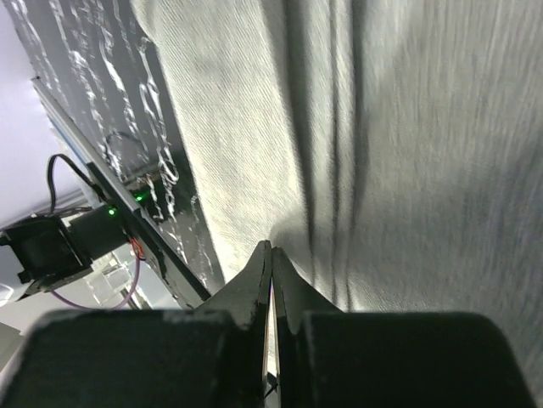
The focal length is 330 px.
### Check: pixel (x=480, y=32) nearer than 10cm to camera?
Yes

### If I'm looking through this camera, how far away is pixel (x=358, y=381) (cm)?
~3.0cm

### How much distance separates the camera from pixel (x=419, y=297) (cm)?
~11.2cm

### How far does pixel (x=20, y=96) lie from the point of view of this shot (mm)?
~564mm

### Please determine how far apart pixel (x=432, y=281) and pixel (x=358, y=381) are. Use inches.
~3.4in

